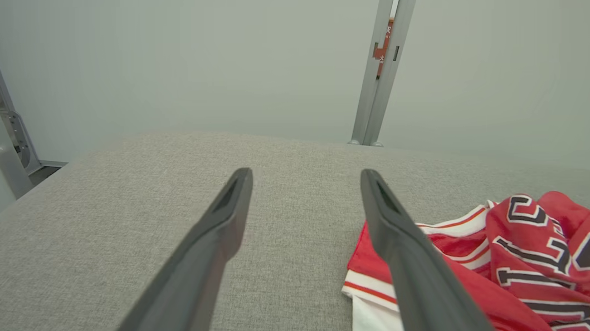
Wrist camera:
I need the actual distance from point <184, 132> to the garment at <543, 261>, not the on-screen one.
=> 46.4 centimetres.
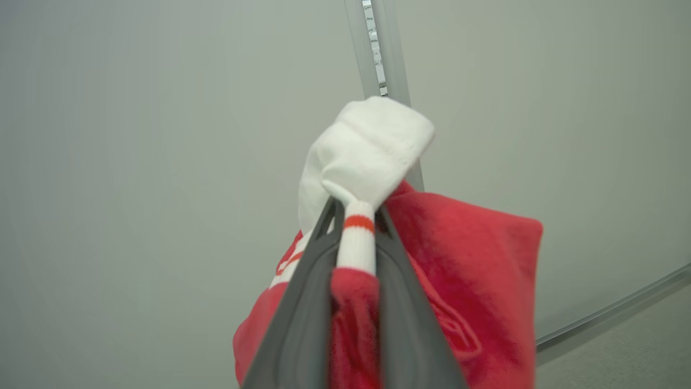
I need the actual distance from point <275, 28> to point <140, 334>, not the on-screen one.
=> 60.8 centimetres.
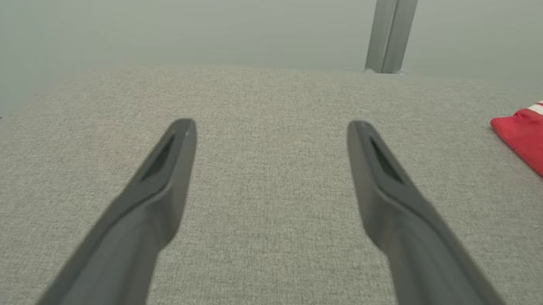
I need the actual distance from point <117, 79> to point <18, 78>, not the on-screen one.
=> 53.1 centimetres.
